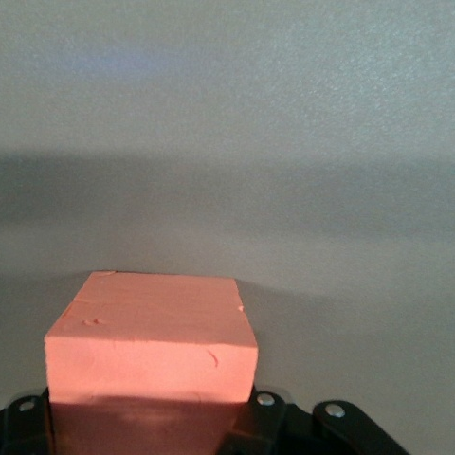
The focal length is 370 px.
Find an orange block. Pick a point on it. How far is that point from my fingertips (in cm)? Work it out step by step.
Where the fingertips would meet: at (156, 362), depth ~ 16.4 cm
Orange block: at (152, 354), depth ~ 10.9 cm
Forward = object depth - fingertip depth = 10.9 - 16.4 = -5.5 cm
Right of the fingertips ~ 0.2 cm
Down from the fingertips ~ -2.2 cm
Distance = sqrt(forward**2 + right**2 + down**2) = sqrt((-5.5)**2 + 0.2**2 + (-2.2)**2) = 5.9 cm
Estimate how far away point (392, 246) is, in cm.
15.2
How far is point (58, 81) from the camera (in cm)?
14.1
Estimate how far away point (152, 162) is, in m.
0.148
